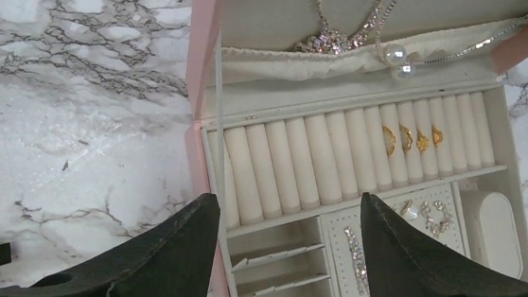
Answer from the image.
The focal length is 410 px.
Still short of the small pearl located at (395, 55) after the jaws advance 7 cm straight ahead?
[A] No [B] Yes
[B]
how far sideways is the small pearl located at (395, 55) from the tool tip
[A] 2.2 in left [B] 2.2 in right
[B]
